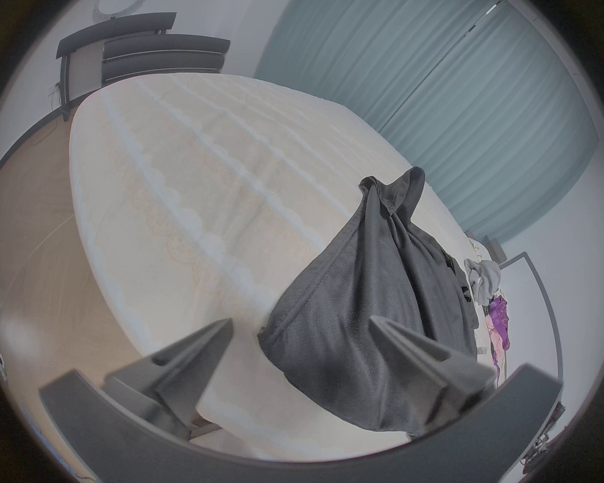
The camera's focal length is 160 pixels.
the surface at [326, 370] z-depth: 93mm
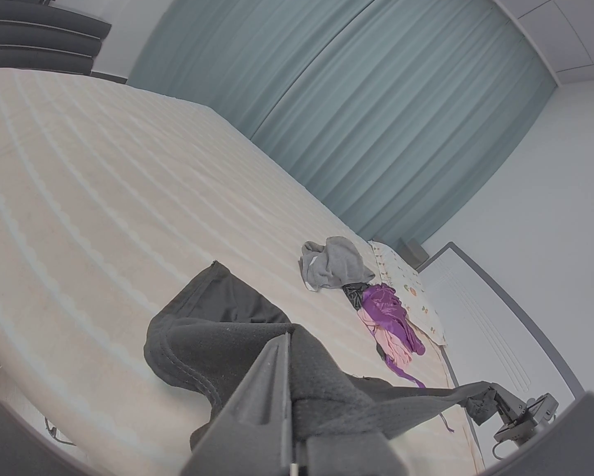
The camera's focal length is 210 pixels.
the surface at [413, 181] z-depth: 1558mm
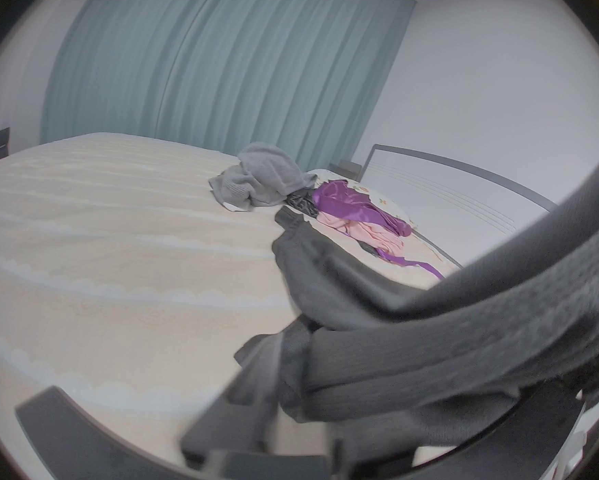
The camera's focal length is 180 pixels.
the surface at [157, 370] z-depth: 71mm
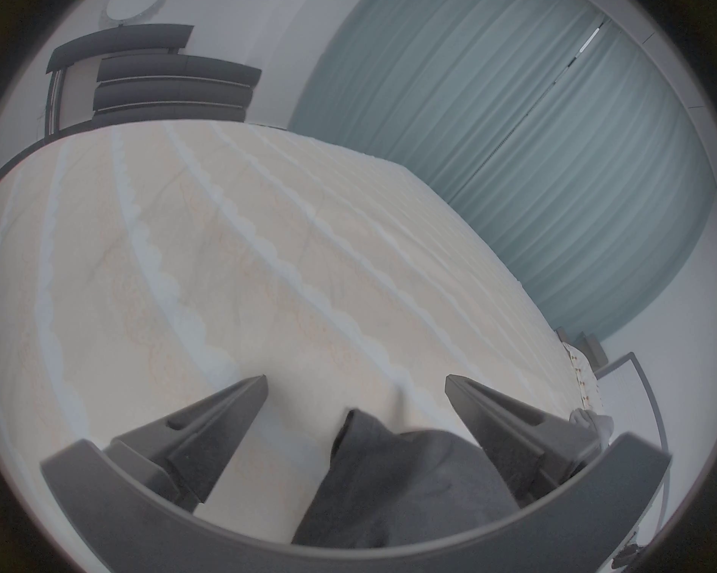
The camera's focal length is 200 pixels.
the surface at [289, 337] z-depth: 108mm
